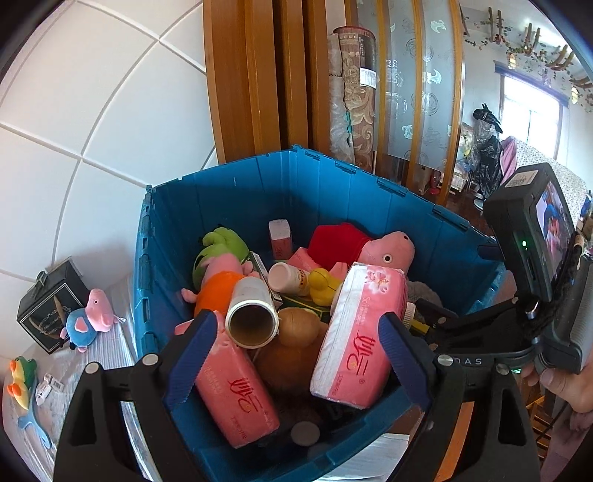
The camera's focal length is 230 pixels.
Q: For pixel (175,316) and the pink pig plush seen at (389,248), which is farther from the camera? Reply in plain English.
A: The pink pig plush seen at (389,248) is more distant.
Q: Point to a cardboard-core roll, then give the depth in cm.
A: (252,315), 19.8 cm
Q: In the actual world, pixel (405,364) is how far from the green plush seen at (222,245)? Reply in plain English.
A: Around 45.0 cm, point to point.
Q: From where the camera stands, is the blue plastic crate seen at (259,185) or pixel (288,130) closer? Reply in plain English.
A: The blue plastic crate seen at (259,185) is nearer.
